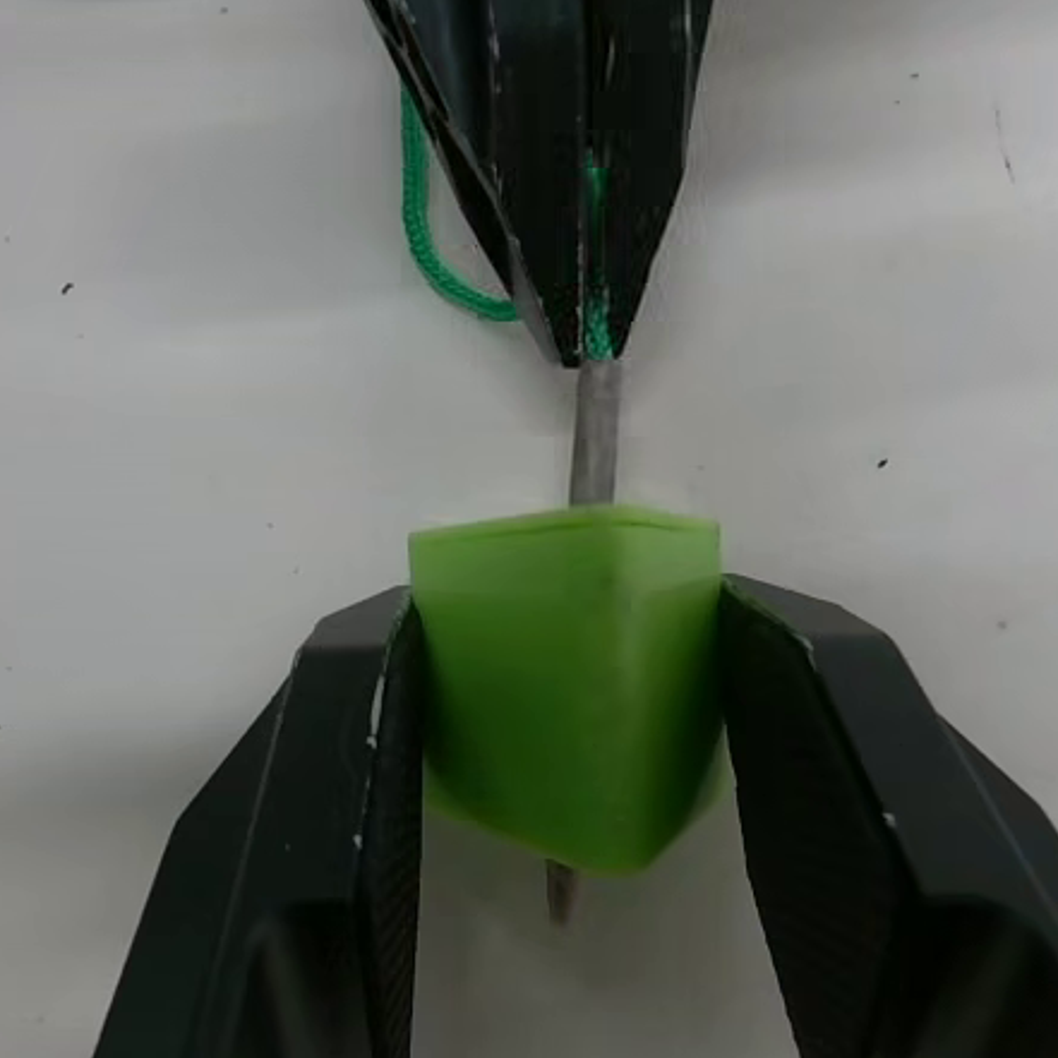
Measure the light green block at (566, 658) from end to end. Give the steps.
True size ≈ 3.2 cm
Opposite edges: (565, 512), (569, 862)
Size in the image = √((569 - 565)² + (862 - 512)²) = 350 px
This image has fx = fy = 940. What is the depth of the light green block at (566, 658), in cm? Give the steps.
Distance = focal length × true size / size in the image = 940 × 3.2 / 350 = 8.6 cm
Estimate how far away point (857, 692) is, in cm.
6.9
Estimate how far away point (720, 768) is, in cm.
9.4
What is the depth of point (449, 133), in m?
0.086
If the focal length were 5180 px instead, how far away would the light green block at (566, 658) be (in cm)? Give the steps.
Distance = focal length × true size / size in the image = 5180 × 3.2 / 350 = 47.4 cm
